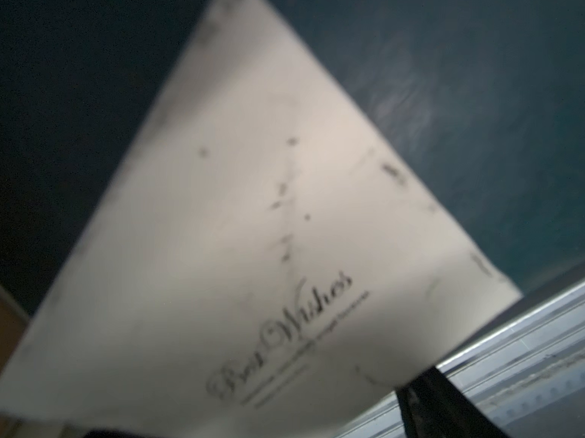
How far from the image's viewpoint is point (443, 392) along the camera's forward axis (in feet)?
0.223

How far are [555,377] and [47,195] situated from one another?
0.275 m

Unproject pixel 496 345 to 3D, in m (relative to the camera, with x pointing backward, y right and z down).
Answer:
(-0.134, 0.110, 0.064)

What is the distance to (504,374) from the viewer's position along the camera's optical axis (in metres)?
0.152

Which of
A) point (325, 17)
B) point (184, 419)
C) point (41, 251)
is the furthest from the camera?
point (184, 419)

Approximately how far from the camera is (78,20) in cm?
4.4

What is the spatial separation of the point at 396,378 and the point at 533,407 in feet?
0.609

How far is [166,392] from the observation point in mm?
75

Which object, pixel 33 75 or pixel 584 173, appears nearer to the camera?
pixel 33 75

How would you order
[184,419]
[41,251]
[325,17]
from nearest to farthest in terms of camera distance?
[325,17] → [41,251] → [184,419]

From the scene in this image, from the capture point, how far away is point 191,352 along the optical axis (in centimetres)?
8.9

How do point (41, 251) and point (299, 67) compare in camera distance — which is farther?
point (41, 251)

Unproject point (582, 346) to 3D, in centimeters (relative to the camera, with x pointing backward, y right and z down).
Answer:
(-15.1, 17.7, 7.3)

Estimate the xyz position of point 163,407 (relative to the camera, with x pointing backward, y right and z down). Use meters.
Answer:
(-0.073, -0.036, 0.050)

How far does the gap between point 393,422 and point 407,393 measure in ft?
0.328

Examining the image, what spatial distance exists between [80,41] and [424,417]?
124 millimetres

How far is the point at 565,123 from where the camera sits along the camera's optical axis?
60 mm

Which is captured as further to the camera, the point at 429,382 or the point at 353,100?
the point at 429,382

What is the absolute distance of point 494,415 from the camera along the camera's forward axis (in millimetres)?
183

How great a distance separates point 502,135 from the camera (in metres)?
0.059

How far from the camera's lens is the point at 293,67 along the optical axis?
4.7cm

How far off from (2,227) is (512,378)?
247mm
